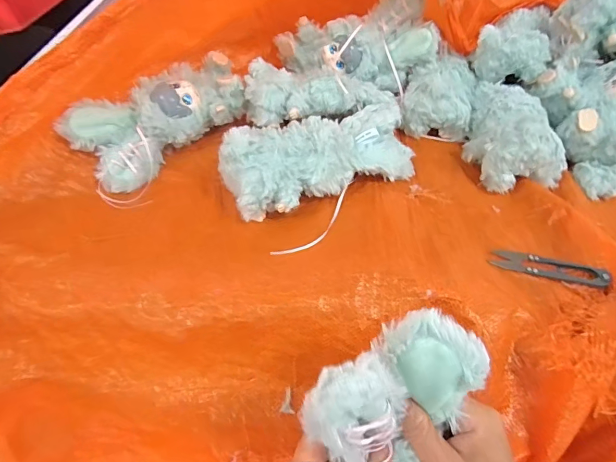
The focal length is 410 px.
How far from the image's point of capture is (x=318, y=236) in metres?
0.422

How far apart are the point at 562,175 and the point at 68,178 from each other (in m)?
0.562

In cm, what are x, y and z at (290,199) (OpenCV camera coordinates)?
(-1.8, -3.3, 43.0)

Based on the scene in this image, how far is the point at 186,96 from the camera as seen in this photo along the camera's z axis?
50.1 centimetres

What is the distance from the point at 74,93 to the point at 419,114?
1.330 feet

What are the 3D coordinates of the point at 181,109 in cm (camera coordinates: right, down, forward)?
(-15.2, -14.7, 49.5)

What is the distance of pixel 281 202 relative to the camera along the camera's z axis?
0.430 m

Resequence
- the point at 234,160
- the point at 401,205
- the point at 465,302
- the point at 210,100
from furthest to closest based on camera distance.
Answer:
the point at 210,100 > the point at 401,205 > the point at 234,160 > the point at 465,302

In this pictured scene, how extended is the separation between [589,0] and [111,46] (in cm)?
56.0

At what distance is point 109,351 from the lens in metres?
0.378

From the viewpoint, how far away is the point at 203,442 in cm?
35.3

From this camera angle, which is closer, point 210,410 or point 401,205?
point 210,410

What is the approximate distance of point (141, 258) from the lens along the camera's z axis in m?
0.407

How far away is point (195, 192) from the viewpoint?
47.6 centimetres

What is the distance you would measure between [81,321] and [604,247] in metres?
0.493

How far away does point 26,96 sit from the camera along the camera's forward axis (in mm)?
419

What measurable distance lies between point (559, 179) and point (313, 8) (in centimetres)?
45.5

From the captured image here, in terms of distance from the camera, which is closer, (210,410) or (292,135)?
(210,410)

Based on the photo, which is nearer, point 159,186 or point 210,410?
point 210,410

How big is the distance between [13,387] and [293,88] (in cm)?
41.1

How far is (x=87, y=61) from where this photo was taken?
0.436m

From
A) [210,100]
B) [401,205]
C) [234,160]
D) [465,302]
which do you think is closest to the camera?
[465,302]

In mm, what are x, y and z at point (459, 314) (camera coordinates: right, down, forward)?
(132, 72, 356)
